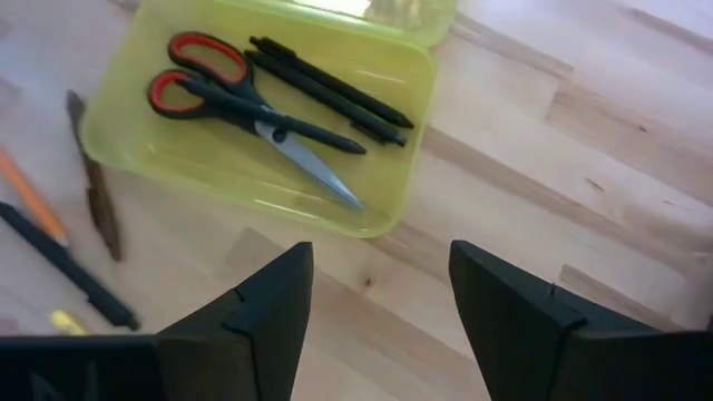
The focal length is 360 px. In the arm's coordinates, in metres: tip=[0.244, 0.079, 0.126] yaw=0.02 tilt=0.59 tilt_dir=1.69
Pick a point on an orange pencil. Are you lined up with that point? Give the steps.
Orange pencil: pixel (46, 217)
Going straight down, the gripper lands at: (385, 274)
Error right in the image ≈ -0.246 m
Error up in the image ≈ 0.040 m
Image right, in the arm's axes = (cos(yaw), sin(yaw)) = (cos(0.02), sin(0.02)) = (1.000, 0.020)
Image up, in the arm's axes = (-sin(yaw), cos(yaw)) = (-0.020, 1.000)
Move = error right * image right + error up * image up = -0.246 * (1.000, 0.020) + 0.040 * (-0.020, 1.000) = (-0.247, 0.035) m
Target = tip + move = (0.244, 0.079) + (-0.247, 0.035) = (-0.003, 0.114) m
Distance to move = sqrt((-0.247)^2 + 0.035^2) = 0.249 m
Lined up (within 0.02 m)? 0.249 >= 0.02, so no
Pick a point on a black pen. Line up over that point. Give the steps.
Black pen: pixel (105, 302)
Going straight down, the gripper lands at: (385, 274)
Error right in the image ≈ -0.188 m
Error up in the image ≈ -0.019 m
Image right, in the arm's axes = (cos(yaw), sin(yaw)) = (cos(0.02), sin(0.02)) = (1.000, 0.020)
Image up, in the arm's axes = (-sin(yaw), cos(yaw)) = (-0.020, 1.000)
Move = error right * image right + error up * image up = -0.188 * (1.000, 0.020) + (-0.019) * (-0.020, 1.000) = (-0.188, -0.023) m
Target = tip + move = (0.244, 0.079) + (-0.188, -0.023) = (0.056, 0.056) m
Distance to move = sqrt((-0.188)^2 + (-0.023)^2) = 0.189 m
Lined up before the move (within 0.02 m)? 0.189 >= 0.02, so no
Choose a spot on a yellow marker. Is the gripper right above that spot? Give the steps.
Yellow marker: pixel (65, 323)
Going straight down, the gripper lands at: (385, 274)
Error right in the image ≈ -0.214 m
Error up in the image ≈ -0.033 m
Image right, in the arm's axes = (cos(yaw), sin(yaw)) = (cos(0.02), sin(0.02)) = (1.000, 0.020)
Image up, in the arm's axes = (-sin(yaw), cos(yaw)) = (-0.020, 1.000)
Move = error right * image right + error up * image up = -0.214 * (1.000, 0.020) + (-0.033) * (-0.020, 1.000) = (-0.213, -0.037) m
Target = tip + move = (0.244, 0.079) + (-0.213, -0.037) = (0.031, 0.042) m
Distance to move = sqrt((-0.213)^2 + (-0.037)^2) = 0.216 m
Lined up (within 0.02 m)? 0.216 >= 0.02, so no
